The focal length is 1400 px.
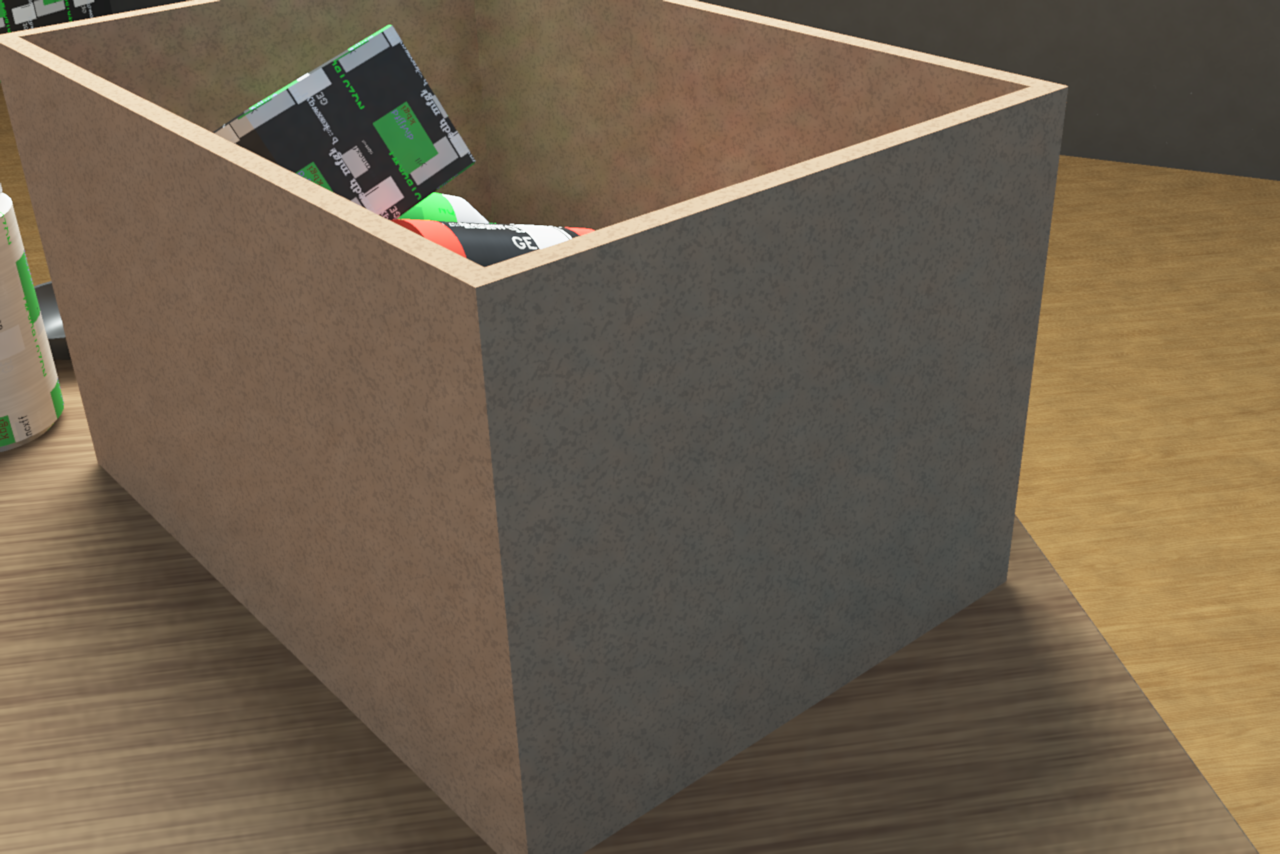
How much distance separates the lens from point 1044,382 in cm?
246.7

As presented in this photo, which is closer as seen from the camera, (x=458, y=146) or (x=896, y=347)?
(x=896, y=347)

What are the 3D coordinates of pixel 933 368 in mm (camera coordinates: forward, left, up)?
(516, -109, 22)

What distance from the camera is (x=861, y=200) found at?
1.487ft

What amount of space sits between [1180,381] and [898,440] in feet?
6.96

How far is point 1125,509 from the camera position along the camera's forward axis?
210.7 centimetres

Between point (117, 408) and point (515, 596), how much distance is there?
33.1 cm

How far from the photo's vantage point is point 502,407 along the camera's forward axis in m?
0.38

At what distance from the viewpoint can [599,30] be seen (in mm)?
688

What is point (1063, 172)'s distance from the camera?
3.41 m

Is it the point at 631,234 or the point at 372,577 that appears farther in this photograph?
the point at 372,577

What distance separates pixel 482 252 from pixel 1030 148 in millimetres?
206

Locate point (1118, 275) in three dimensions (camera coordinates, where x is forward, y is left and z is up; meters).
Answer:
(2.864, -0.982, 0.311)

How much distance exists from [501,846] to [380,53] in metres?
0.30

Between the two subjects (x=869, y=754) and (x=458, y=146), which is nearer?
(x=869, y=754)

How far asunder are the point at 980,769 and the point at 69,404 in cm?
54.0

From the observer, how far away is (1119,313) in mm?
2706

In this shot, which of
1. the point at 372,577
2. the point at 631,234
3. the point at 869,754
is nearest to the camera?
the point at 631,234

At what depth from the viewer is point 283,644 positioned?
23.21 inches

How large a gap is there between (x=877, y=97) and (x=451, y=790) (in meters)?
0.32

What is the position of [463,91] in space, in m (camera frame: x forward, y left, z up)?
(0.779, 0.099, 0.187)

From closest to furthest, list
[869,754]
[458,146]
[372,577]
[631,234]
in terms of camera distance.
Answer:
[631,234] < [372,577] < [869,754] < [458,146]

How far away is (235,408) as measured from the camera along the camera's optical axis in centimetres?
53.6
